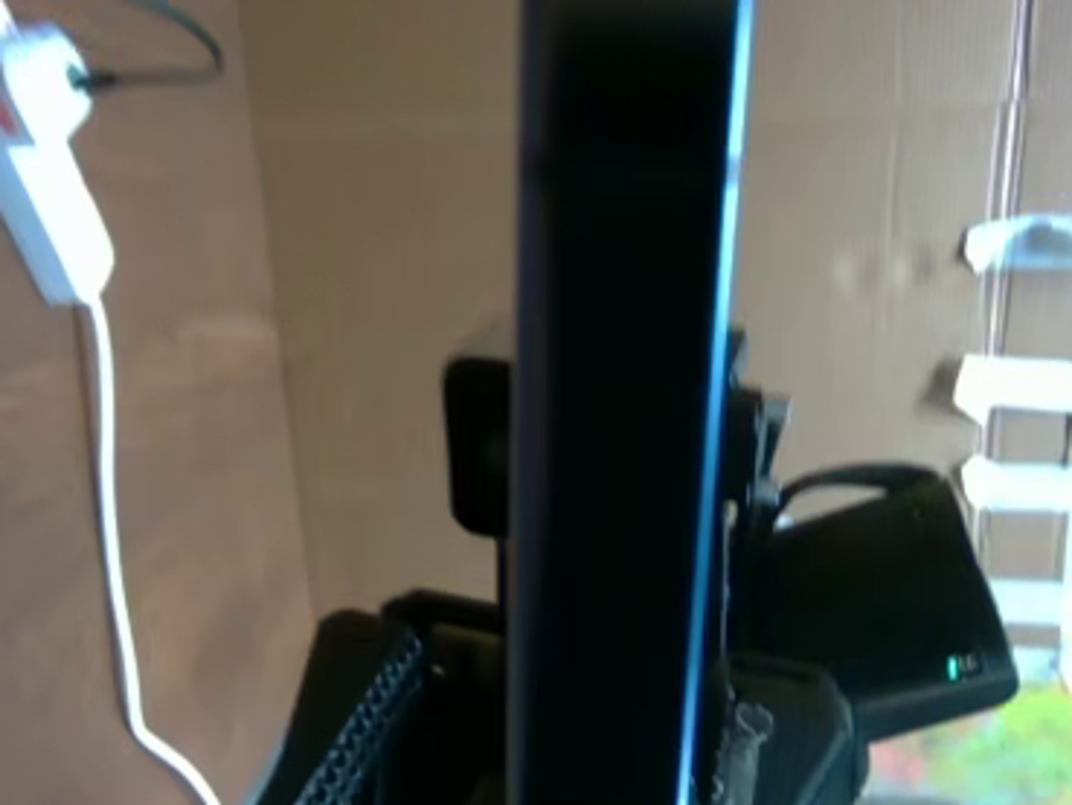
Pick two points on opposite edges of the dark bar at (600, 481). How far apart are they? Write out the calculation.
Physical size ≈ 1.1 cm
Endpoints: (515, 479), (716, 484)
Size in pixels = √((716 − 515)² + (484 − 479)²) = 201 px
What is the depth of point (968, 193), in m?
0.952
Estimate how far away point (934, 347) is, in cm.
99.5
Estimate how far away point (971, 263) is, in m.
0.970
